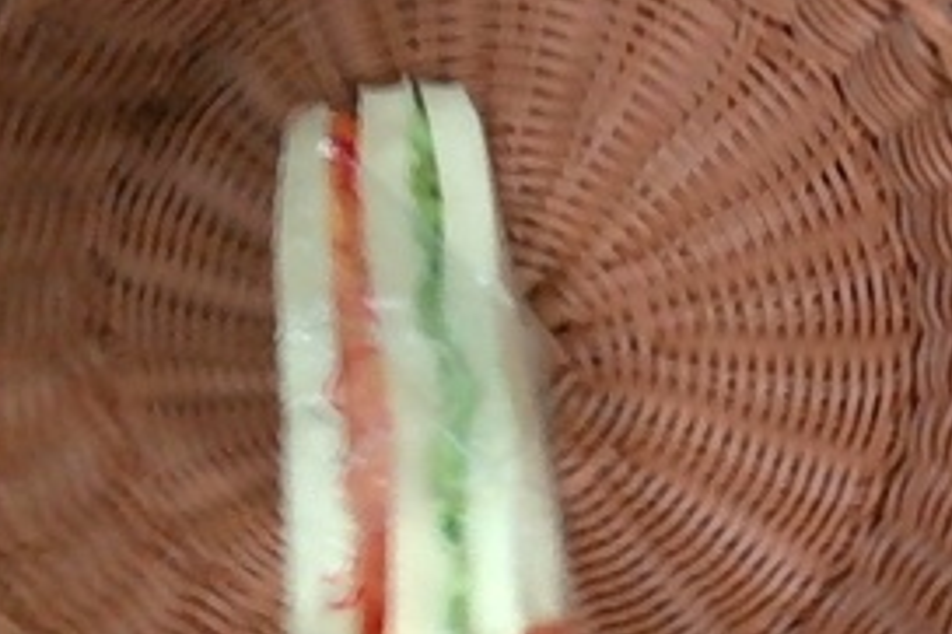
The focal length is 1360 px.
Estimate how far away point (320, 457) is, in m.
0.283
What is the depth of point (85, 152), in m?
0.349
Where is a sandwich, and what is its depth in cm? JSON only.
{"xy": [418, 457], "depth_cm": 28.3}
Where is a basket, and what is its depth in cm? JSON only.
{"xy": [834, 345], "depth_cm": 35.7}
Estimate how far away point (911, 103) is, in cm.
32.5
